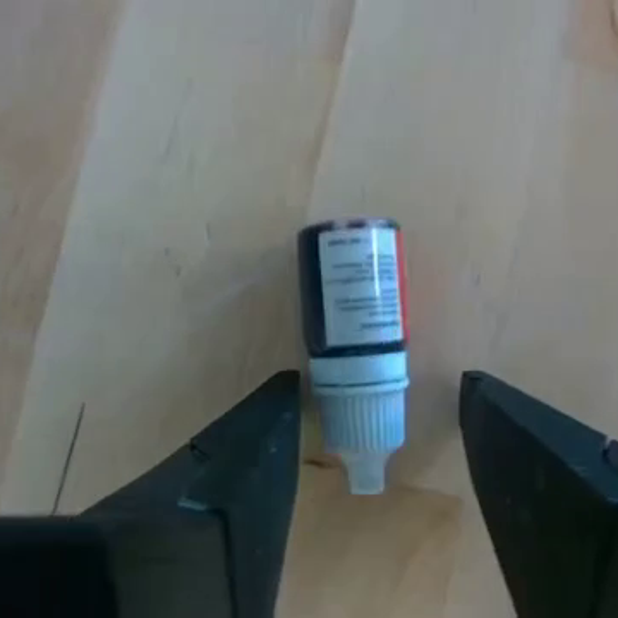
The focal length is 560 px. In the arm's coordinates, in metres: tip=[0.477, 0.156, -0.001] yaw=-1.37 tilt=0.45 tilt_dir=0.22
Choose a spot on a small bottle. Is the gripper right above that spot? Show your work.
Small bottle: pixel (351, 248)
Spot straight below the gripper: (394, 403)
Error right in the image: about -0.009 m
Error up in the image: about 0.027 m
Image right, in the arm's axes = (cos(yaw), sin(yaw)) = (cos(-1.37), sin(-1.37)) = (0.199, -0.980)
Image up, in the arm's axes = (-sin(yaw), cos(yaw)) = (0.980, 0.199)
Move = error right * image right + error up * image up = -0.009 * (0.199, -0.980) + 0.027 * (0.980, 0.199) = (0.025, 0.014) m
Target = tip + move = (0.477, 0.156) + (0.025, 0.014) = (0.502, 0.170) m
Distance to move = sqrt(0.025^2 + 0.014^2) = 0.029 m
Lined up (within 0.02 m)? 0.029 >= 0.02, so no
